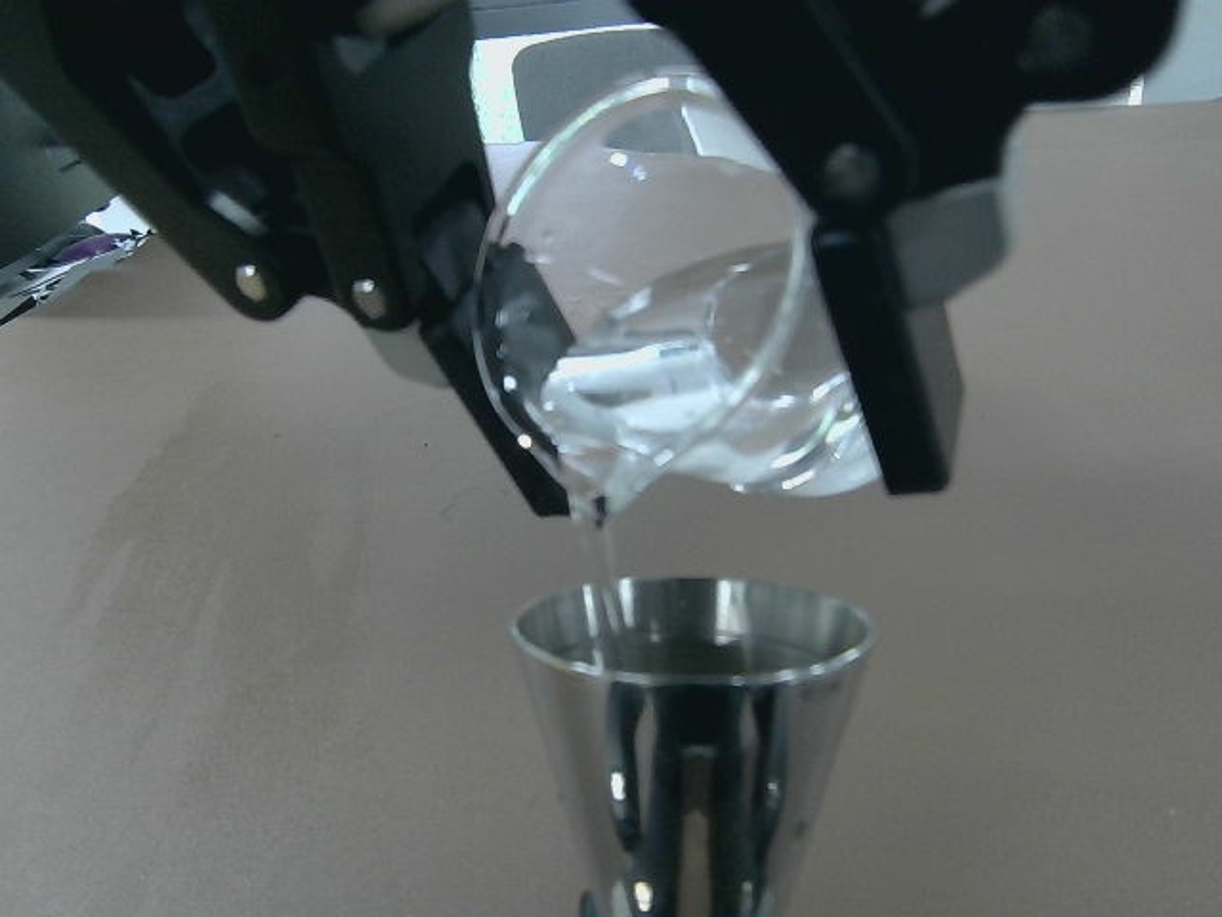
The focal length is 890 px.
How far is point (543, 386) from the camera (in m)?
0.12
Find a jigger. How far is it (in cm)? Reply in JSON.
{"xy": [694, 715], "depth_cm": 10.1}
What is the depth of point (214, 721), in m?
0.33
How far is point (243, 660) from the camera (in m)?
0.35
